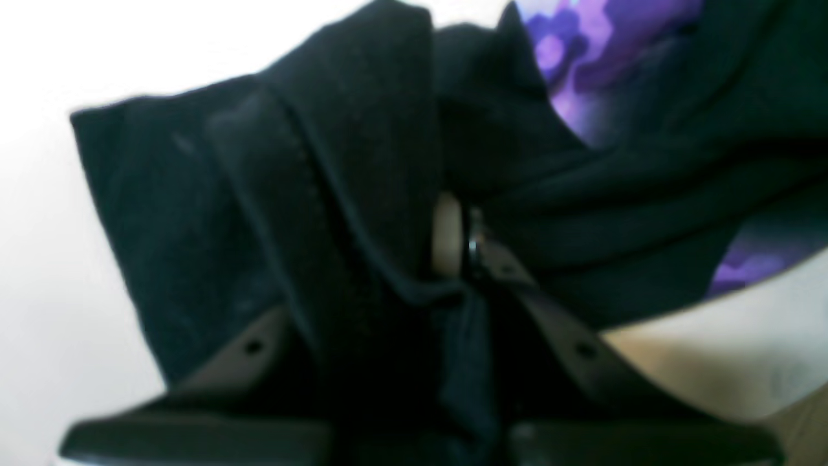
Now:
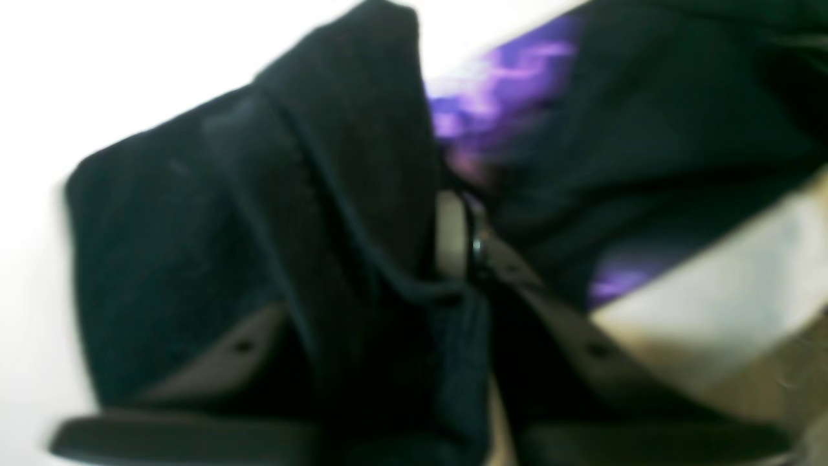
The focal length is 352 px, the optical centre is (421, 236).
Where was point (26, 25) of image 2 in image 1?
out of view
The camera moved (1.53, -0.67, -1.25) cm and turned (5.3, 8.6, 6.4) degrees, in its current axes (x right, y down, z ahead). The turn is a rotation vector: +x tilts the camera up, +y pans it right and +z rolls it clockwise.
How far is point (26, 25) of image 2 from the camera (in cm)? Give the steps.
In image 1: out of view, so can't triangulate
Estimated depth ≈ 14.2 cm
